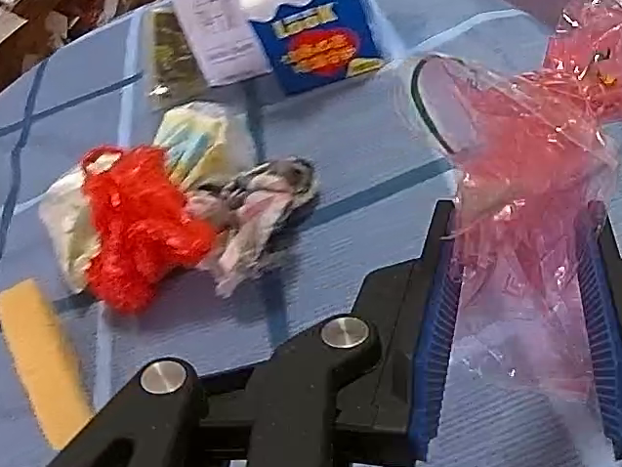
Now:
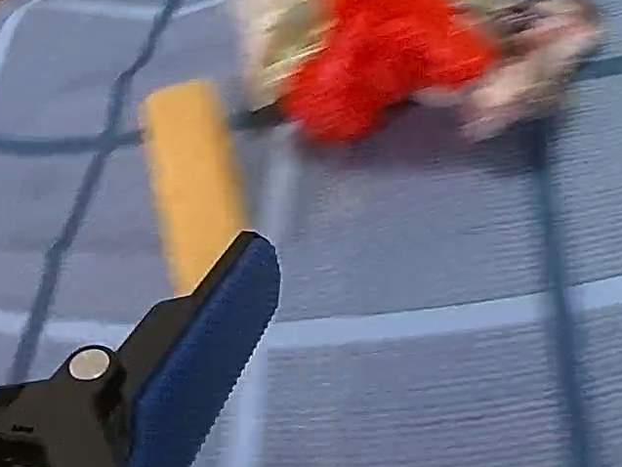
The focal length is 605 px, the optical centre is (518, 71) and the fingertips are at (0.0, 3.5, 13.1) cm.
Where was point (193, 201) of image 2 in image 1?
[44, 373]
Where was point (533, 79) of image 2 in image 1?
[247, 247]
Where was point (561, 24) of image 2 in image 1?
[266, 197]
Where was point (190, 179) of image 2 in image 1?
[39, 356]
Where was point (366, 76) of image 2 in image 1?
[132, 265]
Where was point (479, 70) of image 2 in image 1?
[207, 247]
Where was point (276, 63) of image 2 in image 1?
[80, 256]
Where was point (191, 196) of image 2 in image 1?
[42, 370]
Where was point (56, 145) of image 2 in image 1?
out of view
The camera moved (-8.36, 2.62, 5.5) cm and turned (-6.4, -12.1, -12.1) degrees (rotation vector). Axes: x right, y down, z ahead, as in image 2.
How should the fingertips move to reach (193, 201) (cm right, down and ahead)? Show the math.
Same point in image 1: (44, 373)
Lens distortion: too large to triangulate
Estimated depth ≈ 19.1 cm
Right of the camera ≈ -11.7 cm
Down from the camera ≈ 4.7 cm
From the fingertips = (right, down, depth) - fingertips = (-11.7, 4.7, 19.1) - (0.0, 3.5, 13.1) = (-11.7, 1.2, 6.0) cm
Between the fingers? no
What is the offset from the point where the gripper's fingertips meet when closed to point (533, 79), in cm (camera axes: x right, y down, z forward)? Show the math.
Same point in image 1: (247, 247)
Lens distortion: too large to triangulate
Estimated depth ≈ 21.1 cm
Right of the camera = (x - centre x) * depth / focal length = (533 - 518) * 21.1 / 605 = 0.5 cm
Down from the camera = (y - centre y) * depth / focal length = (79 - 71) * 21.1 / 605 = 0.3 cm
From the fingertips = (right, down, depth) - fingertips = (0.5, 0.3, 21.1) - (0.0, 3.5, 13.1) = (0.5, -3.2, 8.0) cm
Between the fingers? no
